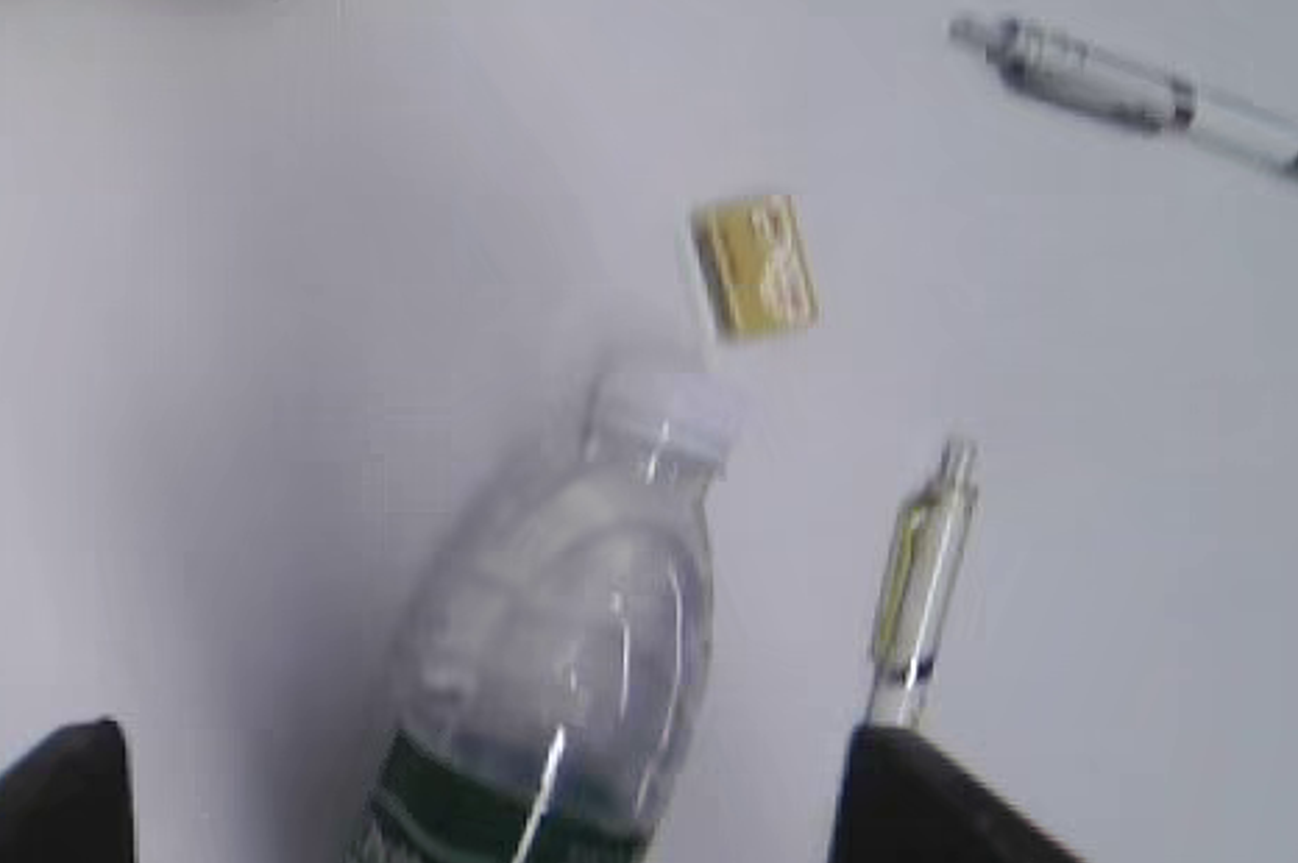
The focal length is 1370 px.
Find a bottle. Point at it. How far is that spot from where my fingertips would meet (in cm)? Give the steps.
Where the fingertips would meet: at (483, 860), depth ≈ 12.0 cm
Bottle: at (552, 652), depth ≈ 27.4 cm
Forward = object depth − fingertip depth = 27.4 − 12.0 = 15.4 cm
Right of the fingertips ≈ 1.7 cm
Down from the fingertips ≈ 0.4 cm
Distance = √(forward² + right² + down²) = √(15.4² + 1.7² + 0.4²) = 15.5 cm
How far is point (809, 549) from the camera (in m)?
0.333
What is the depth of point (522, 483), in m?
0.315
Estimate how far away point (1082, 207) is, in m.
0.338
